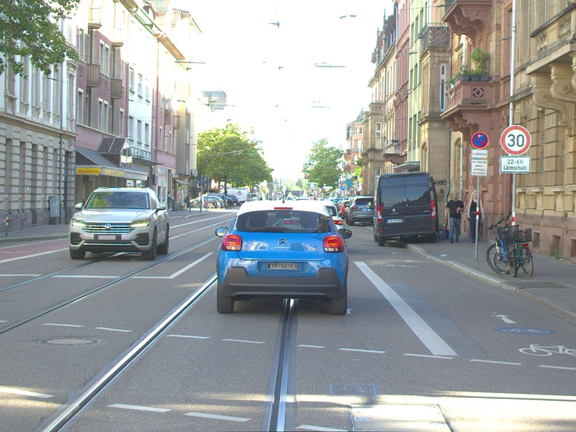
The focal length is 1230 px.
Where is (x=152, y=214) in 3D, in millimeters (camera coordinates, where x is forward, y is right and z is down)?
(28995, -3168, -47)

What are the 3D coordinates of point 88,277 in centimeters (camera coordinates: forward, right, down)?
(2196, -355, 109)

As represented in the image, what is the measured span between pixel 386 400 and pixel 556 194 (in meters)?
24.7

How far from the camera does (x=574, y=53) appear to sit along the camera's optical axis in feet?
83.4

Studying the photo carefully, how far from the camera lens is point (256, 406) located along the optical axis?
9.04 meters

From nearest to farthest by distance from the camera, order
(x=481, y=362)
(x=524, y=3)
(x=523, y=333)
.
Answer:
(x=481, y=362)
(x=523, y=333)
(x=524, y=3)

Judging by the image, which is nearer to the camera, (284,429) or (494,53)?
(284,429)

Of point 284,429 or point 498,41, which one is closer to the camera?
point 284,429

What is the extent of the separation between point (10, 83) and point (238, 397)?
3822 cm

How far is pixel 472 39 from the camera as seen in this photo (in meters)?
52.7

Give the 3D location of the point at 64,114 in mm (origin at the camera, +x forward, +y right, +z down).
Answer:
(56296, -10169, -4591)

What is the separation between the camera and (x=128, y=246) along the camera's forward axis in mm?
28739

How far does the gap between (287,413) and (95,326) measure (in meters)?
5.37

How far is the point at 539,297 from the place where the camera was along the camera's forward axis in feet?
64.9

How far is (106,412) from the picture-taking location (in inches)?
343

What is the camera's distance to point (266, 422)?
27.7ft

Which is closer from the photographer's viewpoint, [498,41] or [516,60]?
[516,60]

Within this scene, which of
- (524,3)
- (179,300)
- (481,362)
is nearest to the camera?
(481,362)

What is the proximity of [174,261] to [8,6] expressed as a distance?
1737 centimetres

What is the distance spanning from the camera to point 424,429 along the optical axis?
8.38 m

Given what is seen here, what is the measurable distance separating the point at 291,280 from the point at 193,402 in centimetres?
601

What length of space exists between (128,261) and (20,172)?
72.8 feet

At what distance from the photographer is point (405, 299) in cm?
1890
